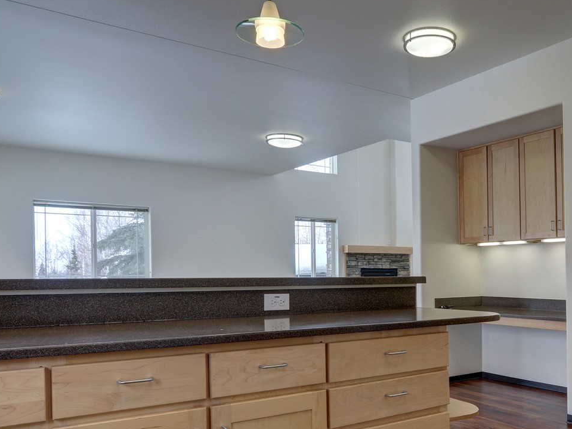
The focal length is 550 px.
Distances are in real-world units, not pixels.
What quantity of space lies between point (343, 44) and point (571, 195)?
1.98 m

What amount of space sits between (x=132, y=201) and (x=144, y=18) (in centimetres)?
427

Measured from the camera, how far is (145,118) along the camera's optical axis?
628cm

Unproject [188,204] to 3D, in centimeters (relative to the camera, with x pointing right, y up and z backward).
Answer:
(-130, 11, -822)

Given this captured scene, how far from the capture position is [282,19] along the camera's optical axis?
8.35 feet

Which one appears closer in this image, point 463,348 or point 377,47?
point 377,47

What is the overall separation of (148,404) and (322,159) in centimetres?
702

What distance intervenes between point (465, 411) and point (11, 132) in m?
6.38

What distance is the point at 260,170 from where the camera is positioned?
8.45 m

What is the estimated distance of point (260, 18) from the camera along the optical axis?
253 cm

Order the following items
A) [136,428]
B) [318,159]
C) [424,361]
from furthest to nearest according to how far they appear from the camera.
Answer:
[318,159]
[424,361]
[136,428]

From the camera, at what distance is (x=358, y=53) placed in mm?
4292

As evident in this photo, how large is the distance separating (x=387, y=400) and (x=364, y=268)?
1.32 metres

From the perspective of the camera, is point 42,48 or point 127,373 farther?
point 42,48

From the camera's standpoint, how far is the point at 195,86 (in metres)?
5.33

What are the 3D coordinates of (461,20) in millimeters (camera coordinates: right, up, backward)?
(1170, 1271, -3589)

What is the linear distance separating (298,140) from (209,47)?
92.9 inches

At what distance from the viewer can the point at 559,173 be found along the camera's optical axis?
4.15m

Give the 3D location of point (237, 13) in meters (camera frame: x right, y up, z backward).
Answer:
(-0.27, 1.29, -3.86)

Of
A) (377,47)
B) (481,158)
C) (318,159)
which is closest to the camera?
(377,47)

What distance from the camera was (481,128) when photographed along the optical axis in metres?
4.46

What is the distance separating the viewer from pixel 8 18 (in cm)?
419

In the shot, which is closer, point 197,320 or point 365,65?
point 197,320
